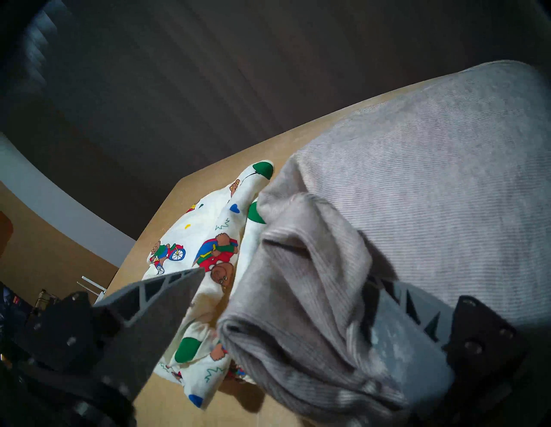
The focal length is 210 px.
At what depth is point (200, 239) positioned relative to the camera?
25.0 cm

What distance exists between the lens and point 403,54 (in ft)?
1.816

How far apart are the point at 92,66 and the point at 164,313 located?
5.236 ft

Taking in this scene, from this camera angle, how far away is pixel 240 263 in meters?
0.159

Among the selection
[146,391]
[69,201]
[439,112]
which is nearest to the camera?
[439,112]

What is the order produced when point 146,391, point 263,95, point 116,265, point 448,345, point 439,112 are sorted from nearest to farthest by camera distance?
1. point 448,345
2. point 439,112
3. point 146,391
4. point 263,95
5. point 116,265

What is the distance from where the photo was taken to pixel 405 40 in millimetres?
514

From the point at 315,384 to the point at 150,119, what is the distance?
1.486 meters

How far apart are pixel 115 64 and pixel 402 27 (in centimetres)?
130.8

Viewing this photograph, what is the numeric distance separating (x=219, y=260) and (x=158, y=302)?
0.288ft

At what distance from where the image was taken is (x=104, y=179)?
1.682 metres

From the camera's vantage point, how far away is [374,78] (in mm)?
657

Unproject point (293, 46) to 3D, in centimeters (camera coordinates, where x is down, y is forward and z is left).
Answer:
(-57.3, 66.2, -7.3)

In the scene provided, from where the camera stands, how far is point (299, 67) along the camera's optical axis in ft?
2.355

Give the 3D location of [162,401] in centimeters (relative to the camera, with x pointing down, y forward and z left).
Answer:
(19.8, 17.6, 11.5)

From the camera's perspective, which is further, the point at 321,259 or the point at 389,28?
the point at 389,28

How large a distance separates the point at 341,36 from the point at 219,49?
1.531ft

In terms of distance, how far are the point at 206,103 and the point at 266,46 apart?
0.425m

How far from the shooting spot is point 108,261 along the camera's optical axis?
124.8 centimetres

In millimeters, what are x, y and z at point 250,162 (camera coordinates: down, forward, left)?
(-93, 395, 41)

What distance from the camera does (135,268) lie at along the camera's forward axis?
44.1cm

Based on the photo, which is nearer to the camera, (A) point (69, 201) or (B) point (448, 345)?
(B) point (448, 345)
